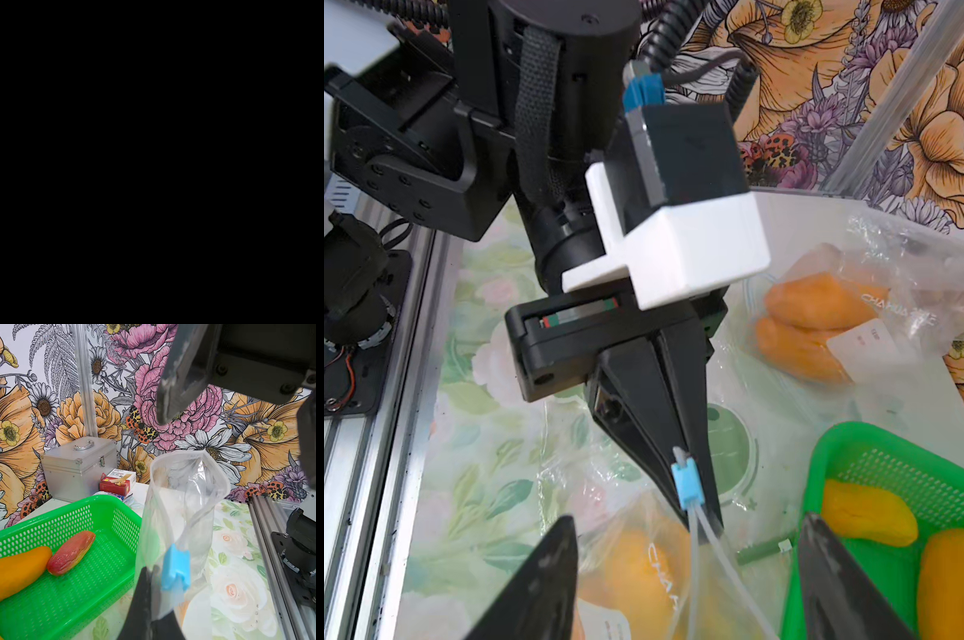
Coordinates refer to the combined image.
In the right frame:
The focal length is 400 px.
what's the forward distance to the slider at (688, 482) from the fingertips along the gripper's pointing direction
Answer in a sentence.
Along where the gripper points, the separation between its tips and the slider at (688, 482) is 4.6 centimetres.
